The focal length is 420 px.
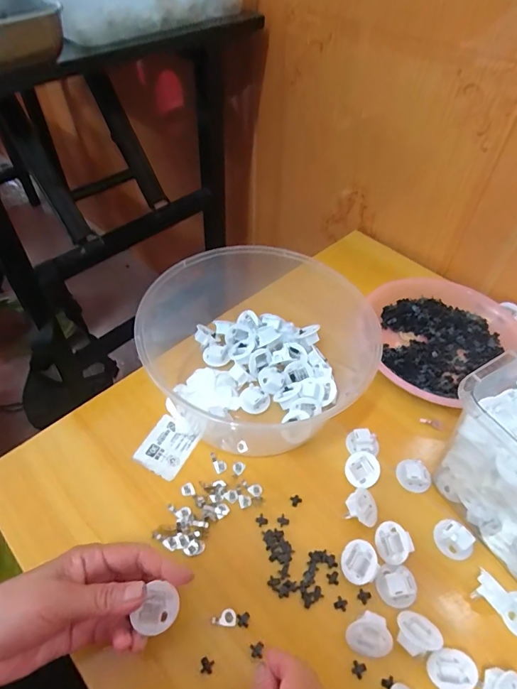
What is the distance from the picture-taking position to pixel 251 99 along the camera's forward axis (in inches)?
27.70

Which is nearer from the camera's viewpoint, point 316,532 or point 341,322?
point 316,532

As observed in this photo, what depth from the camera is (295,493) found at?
39.3 cm

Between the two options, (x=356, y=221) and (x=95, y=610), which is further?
(x=356, y=221)

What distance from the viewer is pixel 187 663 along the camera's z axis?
1.016ft

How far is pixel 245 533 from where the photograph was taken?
0.369 metres

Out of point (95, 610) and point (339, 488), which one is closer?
point (95, 610)

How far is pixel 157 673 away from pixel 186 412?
0.215m

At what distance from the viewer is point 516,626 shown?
0.327 m

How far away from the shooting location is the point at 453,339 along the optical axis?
516mm

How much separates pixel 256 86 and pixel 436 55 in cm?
30.0

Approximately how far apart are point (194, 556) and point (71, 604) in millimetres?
109

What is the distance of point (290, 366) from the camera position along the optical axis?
18.18 inches

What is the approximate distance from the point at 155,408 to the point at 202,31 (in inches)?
17.66

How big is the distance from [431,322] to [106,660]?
1.539 ft

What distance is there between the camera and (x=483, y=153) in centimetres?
49.4

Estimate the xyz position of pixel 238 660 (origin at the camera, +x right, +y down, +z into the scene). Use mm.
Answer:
(-14, 234, 311)

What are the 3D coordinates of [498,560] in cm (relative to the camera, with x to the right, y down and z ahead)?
(20.4, 18.4, 35.7)

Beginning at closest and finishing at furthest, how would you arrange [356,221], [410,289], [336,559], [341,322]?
1. [336,559]
2. [341,322]
3. [410,289]
4. [356,221]

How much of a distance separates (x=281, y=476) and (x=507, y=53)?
47.9 centimetres

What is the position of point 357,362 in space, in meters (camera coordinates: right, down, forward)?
(0.109, 0.020, 0.462)

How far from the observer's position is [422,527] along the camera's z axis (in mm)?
380

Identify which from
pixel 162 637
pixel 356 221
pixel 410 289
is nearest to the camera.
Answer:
pixel 162 637
